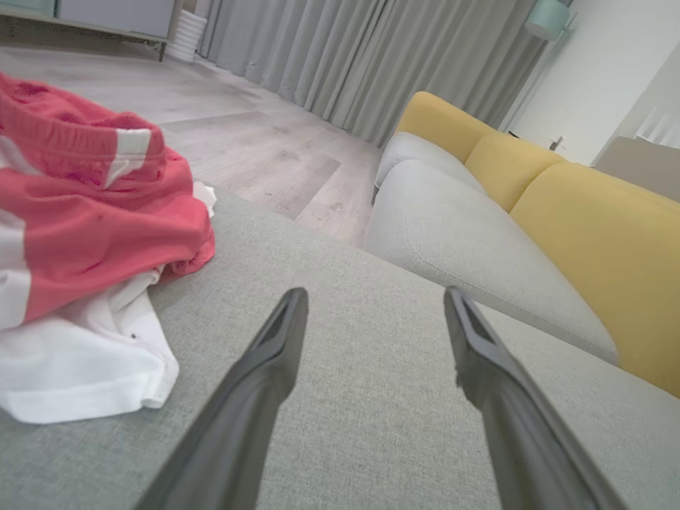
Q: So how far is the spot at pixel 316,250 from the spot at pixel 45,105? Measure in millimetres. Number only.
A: 252
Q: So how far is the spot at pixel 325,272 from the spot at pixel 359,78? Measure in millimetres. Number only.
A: 3530
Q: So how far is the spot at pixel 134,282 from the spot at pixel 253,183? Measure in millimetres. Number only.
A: 1327
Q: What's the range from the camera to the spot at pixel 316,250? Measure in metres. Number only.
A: 0.400
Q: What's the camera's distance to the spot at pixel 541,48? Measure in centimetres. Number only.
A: 308.1
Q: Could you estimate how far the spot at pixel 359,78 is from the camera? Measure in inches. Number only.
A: 135.0
